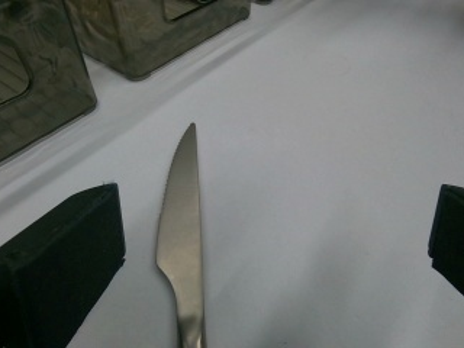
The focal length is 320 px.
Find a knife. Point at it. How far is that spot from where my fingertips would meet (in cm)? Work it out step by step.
Where the fingertips would meet: pixel (274, 195), depth ~ 11.4 cm
Knife: pixel (179, 242), depth ~ 15.1 cm
Forward = object depth - fingertip depth = 15.1 - 11.4 = 3.7 cm
Right of the fingertips ~ -4.3 cm
Down from the fingertips ~ 2.6 cm
Distance = sqrt(forward**2 + right**2 + down**2) = sqrt(3.7**2 + (-4.3)**2 + 2.6**2) = 6.2 cm
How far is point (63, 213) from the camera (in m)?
0.073
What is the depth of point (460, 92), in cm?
25.6
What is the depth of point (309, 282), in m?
0.147
